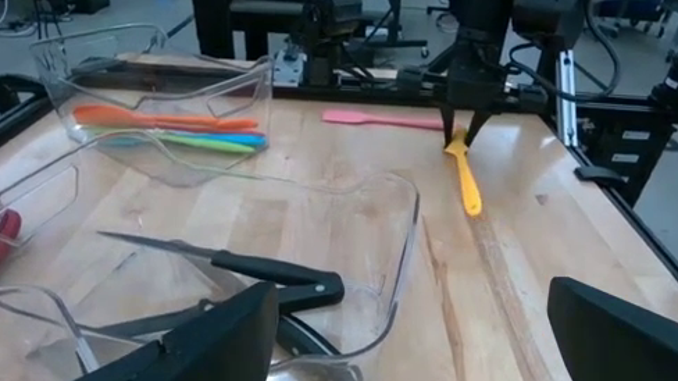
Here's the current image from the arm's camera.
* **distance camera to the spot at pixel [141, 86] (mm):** 716
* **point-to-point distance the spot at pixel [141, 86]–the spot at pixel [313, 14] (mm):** 286
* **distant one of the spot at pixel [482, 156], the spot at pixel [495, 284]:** spot at pixel [482, 156]
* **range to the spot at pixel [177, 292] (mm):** 358
